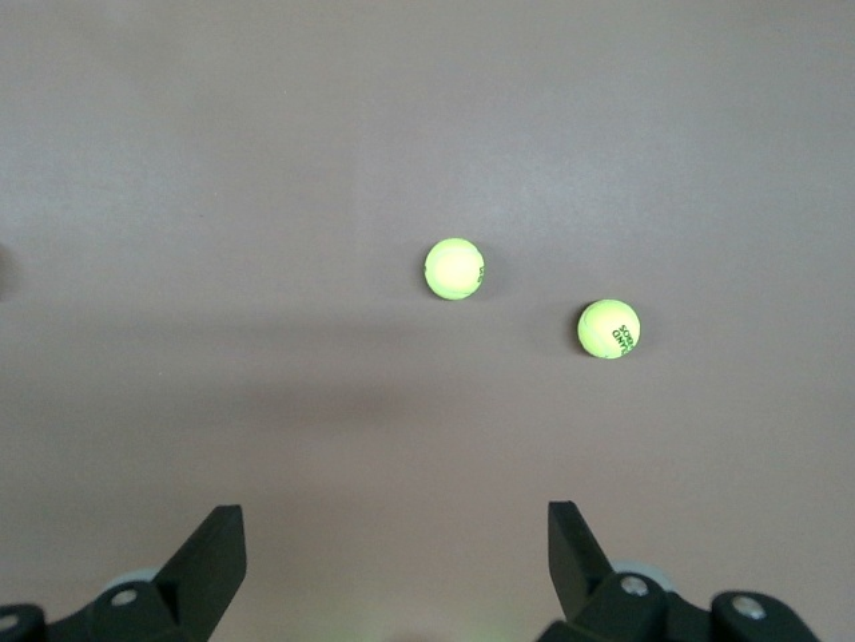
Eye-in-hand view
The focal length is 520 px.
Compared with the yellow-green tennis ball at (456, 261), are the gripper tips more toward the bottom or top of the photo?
Bottom.

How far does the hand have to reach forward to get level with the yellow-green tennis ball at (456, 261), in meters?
0.412 m.

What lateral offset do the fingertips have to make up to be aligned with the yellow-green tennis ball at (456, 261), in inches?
Right 1.7 in.

